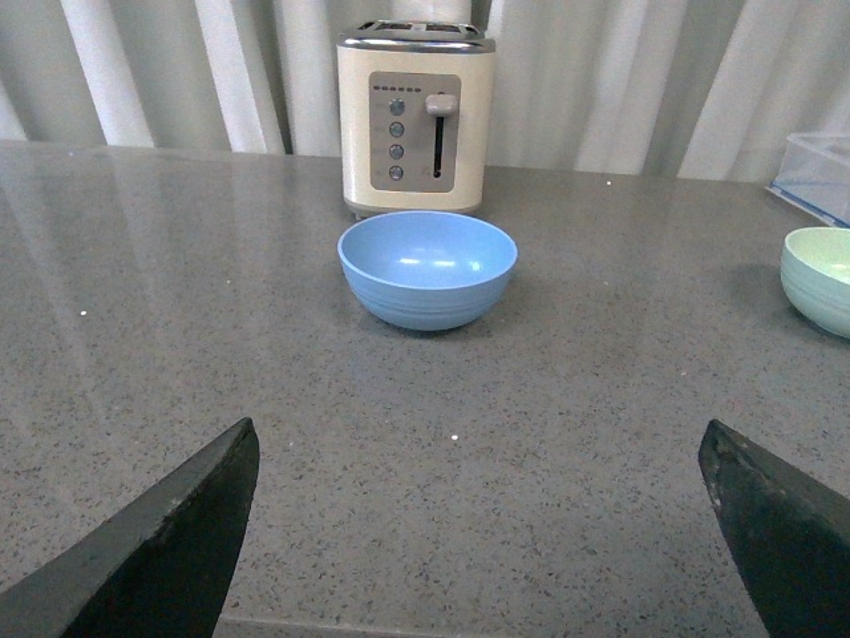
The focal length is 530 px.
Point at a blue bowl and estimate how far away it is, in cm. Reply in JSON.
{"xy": [423, 269], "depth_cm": 46.5}
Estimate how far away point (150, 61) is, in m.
0.749
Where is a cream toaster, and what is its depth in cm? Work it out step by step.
Pixel: (415, 79)
Edge pixels: (340, 118), (489, 118)
Apparent size = 489 - 340 = 149 px
True size ≈ 14.5 cm
Depth = focal length · true size / apparent size = 530 · 14.5 / 149 = 51.6 cm
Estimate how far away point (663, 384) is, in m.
0.359
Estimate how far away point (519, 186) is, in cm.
71.7
